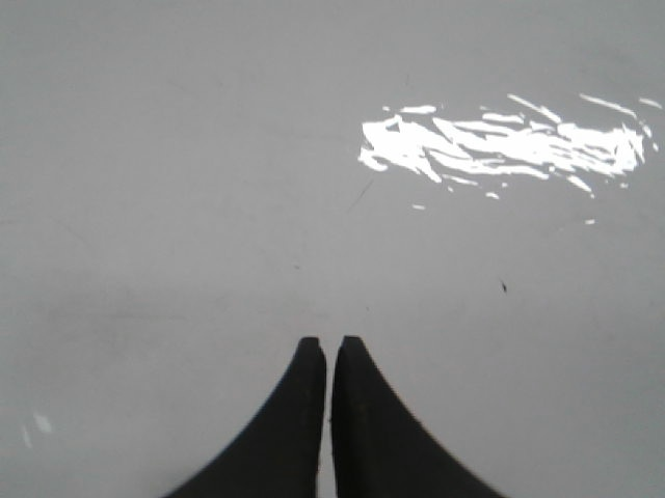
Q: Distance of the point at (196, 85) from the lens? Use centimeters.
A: 23 centimeters
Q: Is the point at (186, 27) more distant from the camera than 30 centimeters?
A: no
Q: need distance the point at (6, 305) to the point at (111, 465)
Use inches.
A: 3 inches
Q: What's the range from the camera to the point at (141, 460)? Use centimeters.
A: 18 centimeters
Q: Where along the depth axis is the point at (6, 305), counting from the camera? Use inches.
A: 8 inches
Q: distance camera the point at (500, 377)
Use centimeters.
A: 19 centimeters
